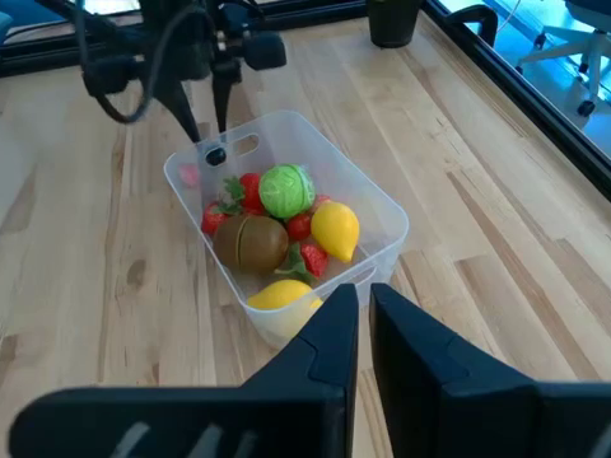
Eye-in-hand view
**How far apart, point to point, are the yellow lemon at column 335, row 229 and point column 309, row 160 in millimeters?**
119 millimetres

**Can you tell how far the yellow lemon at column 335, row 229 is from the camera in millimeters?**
328 millimetres

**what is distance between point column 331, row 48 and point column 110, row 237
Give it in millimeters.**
434 millimetres

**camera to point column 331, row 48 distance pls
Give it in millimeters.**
647 millimetres

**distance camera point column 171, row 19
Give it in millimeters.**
356 millimetres

